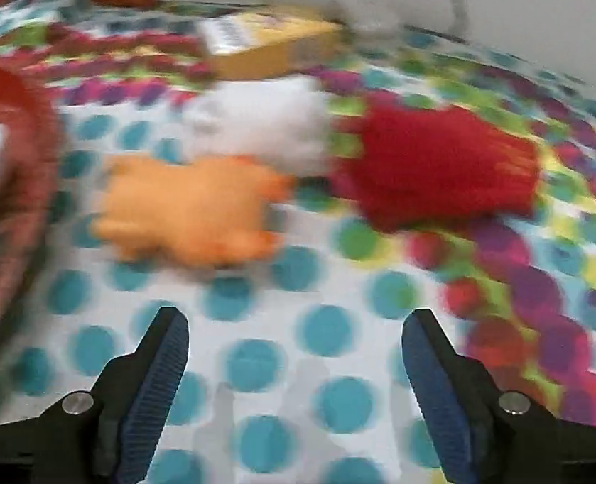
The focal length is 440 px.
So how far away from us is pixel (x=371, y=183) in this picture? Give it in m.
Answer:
0.197 m.
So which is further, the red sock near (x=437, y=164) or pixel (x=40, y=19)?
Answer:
Pixel (x=40, y=19) is further away.
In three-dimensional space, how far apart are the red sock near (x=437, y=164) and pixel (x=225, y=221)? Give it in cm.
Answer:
9.5 cm or so.
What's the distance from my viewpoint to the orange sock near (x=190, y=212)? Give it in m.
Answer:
It's about 0.170 m away.
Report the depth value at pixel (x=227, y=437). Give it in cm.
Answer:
15.7 cm or so.
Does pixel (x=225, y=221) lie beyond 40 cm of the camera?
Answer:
no
